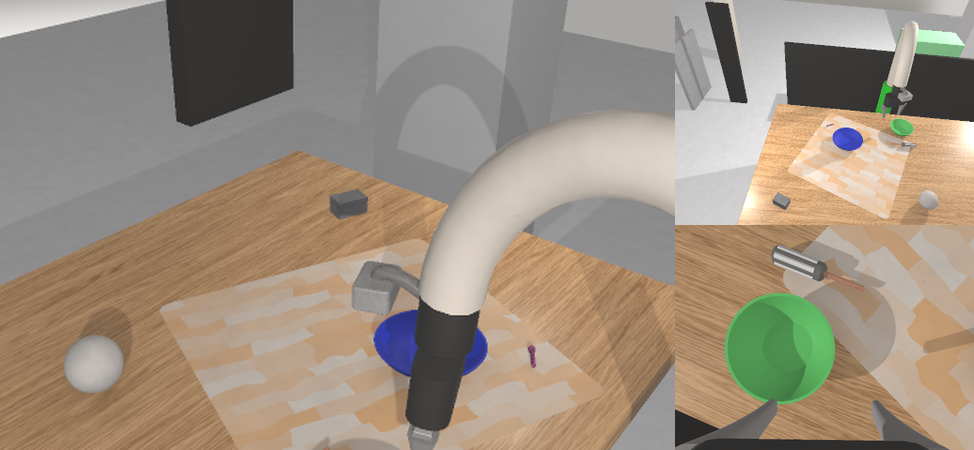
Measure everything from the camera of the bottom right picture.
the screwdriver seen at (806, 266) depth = 8.1 inches
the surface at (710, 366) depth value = 9.4 inches
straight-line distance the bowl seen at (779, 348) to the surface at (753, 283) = 3.3 inches
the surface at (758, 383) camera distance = 8.4 inches
